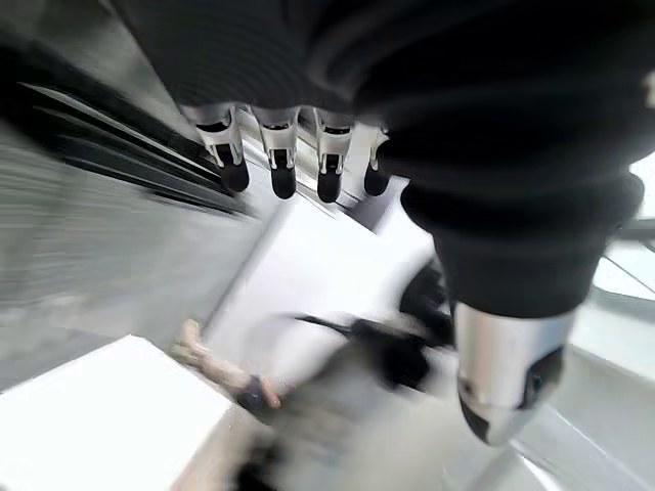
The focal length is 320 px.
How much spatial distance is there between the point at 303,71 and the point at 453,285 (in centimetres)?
6.6

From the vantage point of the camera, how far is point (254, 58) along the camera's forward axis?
0.06 meters

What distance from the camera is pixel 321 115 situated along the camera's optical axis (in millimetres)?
122

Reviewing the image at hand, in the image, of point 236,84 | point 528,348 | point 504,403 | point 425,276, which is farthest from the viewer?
point 425,276

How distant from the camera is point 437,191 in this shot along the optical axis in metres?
0.07

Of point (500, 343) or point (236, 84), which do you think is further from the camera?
point (500, 343)

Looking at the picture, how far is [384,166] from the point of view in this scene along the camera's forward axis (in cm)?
7.5

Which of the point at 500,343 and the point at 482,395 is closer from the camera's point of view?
the point at 500,343

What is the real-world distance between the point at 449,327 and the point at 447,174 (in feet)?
0.84

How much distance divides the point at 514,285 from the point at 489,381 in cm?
6.0

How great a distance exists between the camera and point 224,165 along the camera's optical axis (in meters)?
0.16

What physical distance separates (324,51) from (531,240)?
5.1 centimetres

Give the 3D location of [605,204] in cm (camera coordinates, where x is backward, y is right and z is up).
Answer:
(-5.2, 4.4, 1.0)

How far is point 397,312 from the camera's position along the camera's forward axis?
29.8 centimetres

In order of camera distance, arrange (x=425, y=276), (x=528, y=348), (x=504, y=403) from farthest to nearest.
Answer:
(x=425, y=276), (x=504, y=403), (x=528, y=348)

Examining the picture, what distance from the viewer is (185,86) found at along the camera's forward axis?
0.08 metres

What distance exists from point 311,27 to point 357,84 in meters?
0.01

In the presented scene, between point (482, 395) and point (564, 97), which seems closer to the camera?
point (564, 97)

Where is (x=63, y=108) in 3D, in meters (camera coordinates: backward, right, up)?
(-0.261, -0.225, 0.129)

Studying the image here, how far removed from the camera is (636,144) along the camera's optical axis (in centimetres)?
4.6

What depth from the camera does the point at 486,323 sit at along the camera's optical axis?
0.10 m

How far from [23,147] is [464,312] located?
37.9 cm

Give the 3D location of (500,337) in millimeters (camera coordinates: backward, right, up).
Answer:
(-99, 52, -23)
